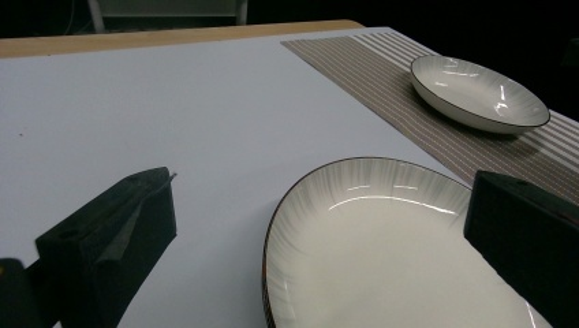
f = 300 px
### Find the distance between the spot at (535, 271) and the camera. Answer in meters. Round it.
Estimated at 0.07 m.

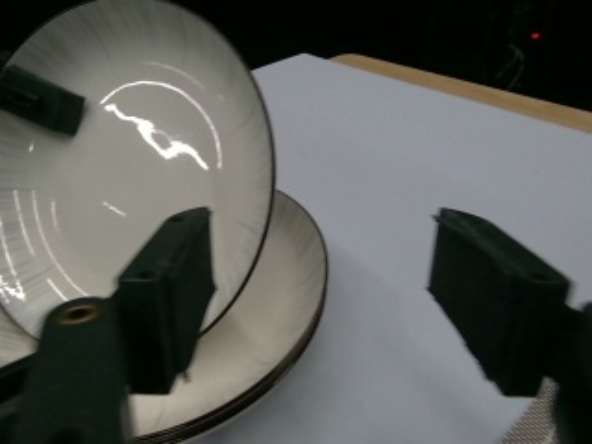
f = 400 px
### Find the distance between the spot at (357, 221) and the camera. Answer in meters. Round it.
Estimated at 0.30 m.

